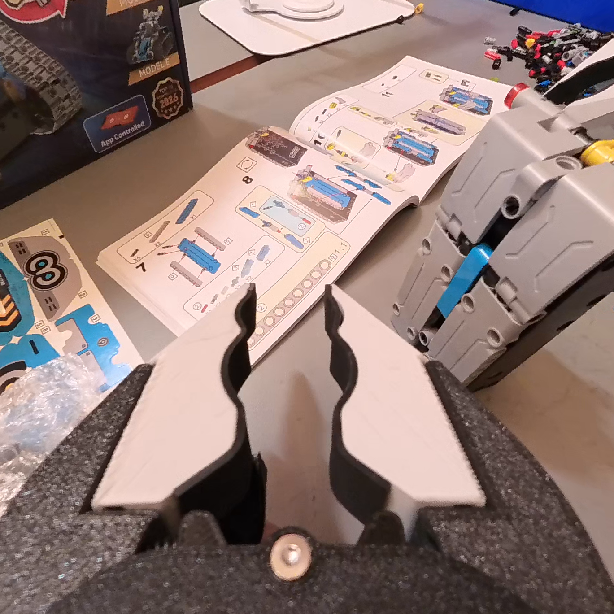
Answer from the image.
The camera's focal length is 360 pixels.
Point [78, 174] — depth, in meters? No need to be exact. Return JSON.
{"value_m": 0.27}

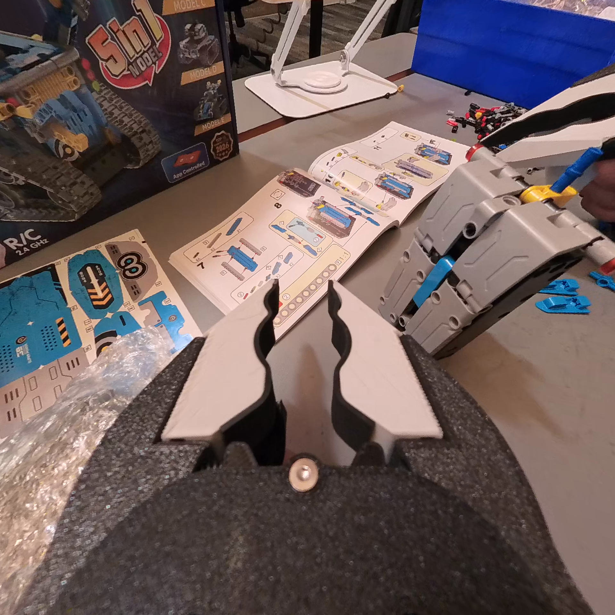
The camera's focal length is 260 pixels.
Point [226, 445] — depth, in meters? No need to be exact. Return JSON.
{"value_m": 0.06}

